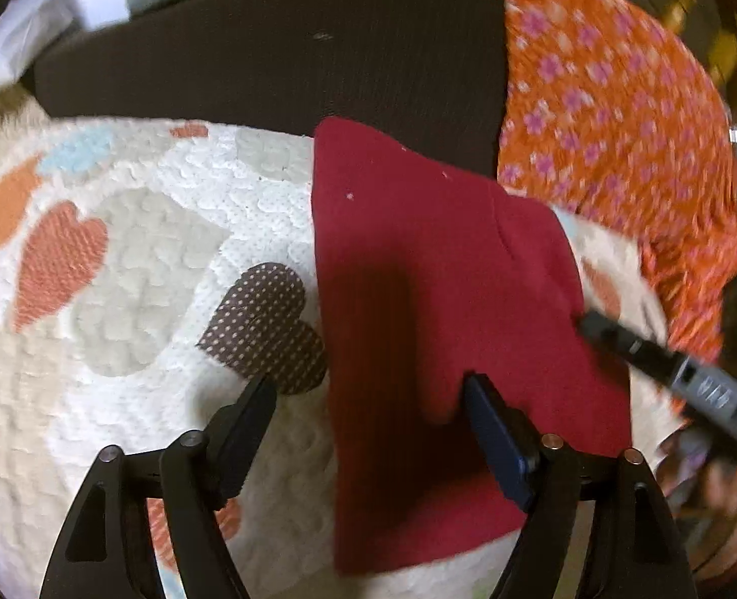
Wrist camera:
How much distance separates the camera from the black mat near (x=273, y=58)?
That's 22 cm.

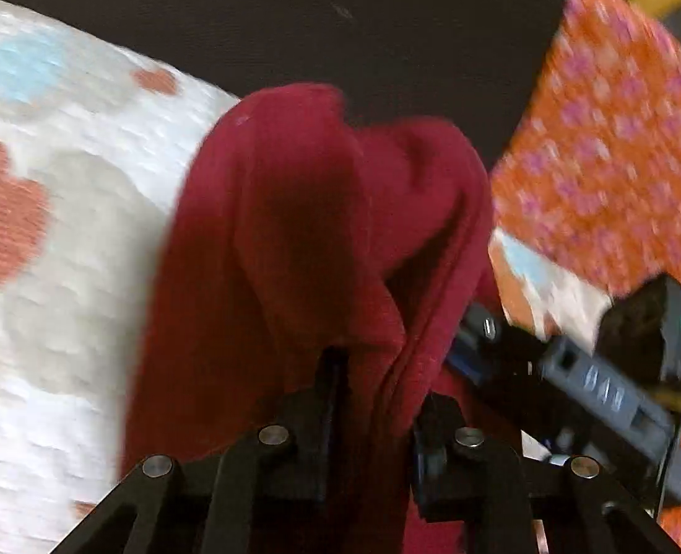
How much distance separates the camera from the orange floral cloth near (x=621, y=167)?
That's 34 cm.

